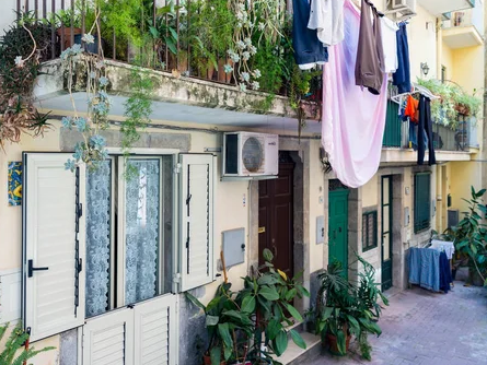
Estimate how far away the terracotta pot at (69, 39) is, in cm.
359.2
